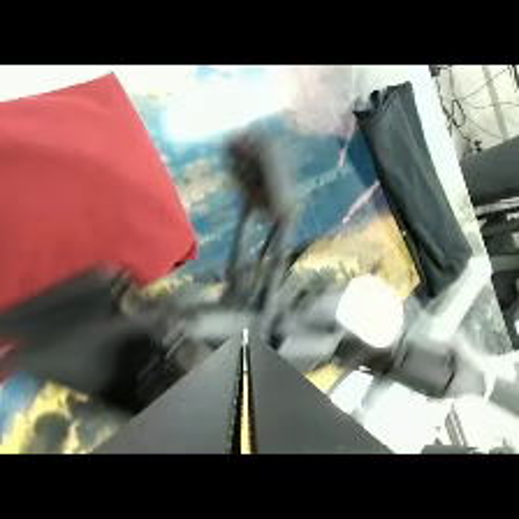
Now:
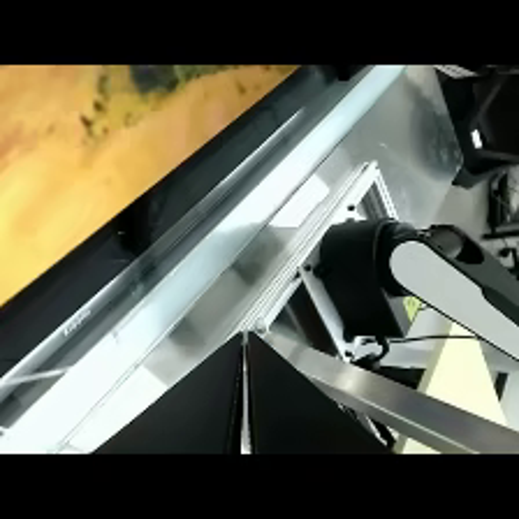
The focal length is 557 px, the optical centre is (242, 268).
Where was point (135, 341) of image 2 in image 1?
out of view
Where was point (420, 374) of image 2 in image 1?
out of view
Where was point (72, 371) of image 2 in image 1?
out of view
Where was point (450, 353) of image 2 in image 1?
out of view
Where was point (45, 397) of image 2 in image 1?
out of view
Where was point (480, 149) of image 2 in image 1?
out of view
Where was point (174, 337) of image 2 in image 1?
out of view
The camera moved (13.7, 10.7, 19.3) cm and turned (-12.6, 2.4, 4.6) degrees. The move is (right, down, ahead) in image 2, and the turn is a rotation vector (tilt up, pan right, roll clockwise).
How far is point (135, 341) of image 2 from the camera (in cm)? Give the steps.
Same point in image 1: out of view, so can't triangulate
Depth ~ 48.3 cm
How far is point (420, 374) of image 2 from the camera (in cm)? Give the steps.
Same point in image 1: out of view, so can't triangulate
Depth ~ 90.5 cm
